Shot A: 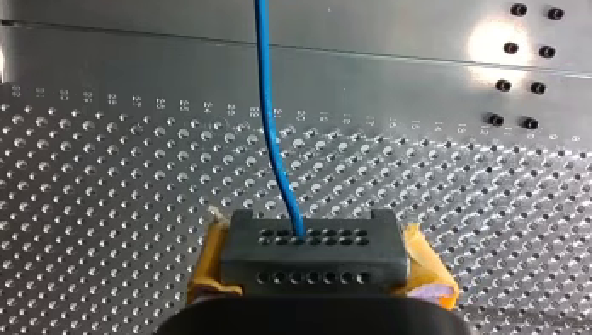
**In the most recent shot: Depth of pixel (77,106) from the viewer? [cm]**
I'd estimate 44.0 centimetres.

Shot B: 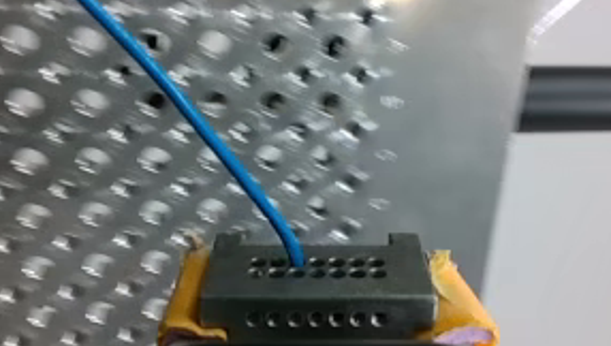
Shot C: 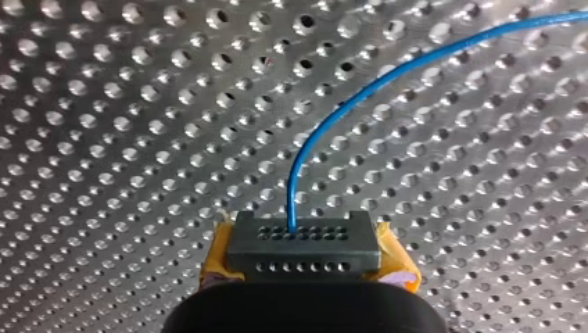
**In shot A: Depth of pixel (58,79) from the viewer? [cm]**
43.3 centimetres.

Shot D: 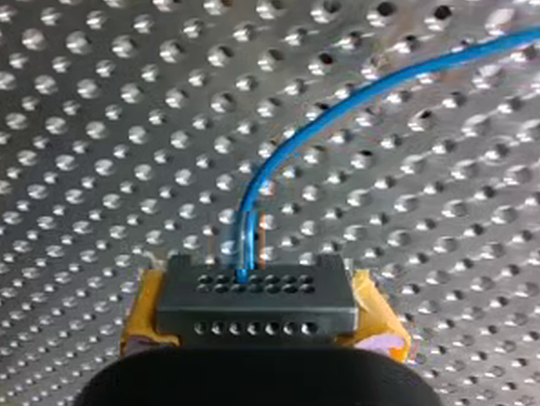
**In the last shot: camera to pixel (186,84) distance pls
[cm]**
Estimated at 22.9 centimetres.

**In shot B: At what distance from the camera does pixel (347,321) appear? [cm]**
11.0 centimetres, roughly.

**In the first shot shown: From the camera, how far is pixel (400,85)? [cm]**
43.2 centimetres from the camera.

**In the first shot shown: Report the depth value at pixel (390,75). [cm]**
42.9 centimetres, roughly.

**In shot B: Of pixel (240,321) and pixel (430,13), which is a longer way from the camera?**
The farther one is pixel (430,13).

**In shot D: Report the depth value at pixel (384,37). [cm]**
Close to 20.4 centimetres.

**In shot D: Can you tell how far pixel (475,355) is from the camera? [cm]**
Roughly 29.1 centimetres from the viewpoint.

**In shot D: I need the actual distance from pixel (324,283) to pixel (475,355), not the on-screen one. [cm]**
approx 20.6 centimetres

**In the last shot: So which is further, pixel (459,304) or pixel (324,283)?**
Pixel (459,304) sits farther back.

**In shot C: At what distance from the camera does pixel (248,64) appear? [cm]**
It's roughly 20.5 centimetres from the lens.

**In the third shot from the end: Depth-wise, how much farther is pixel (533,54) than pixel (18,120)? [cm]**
Close to 6.1 centimetres.

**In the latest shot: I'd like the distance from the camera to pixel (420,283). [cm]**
Pixel (420,283) sits about 26.9 centimetres away.

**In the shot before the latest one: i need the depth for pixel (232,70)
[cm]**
That's 20.7 centimetres.

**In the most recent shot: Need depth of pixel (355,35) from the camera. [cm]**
It's about 20.6 centimetres away.

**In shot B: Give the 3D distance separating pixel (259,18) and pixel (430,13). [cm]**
About 5.9 centimetres apart.

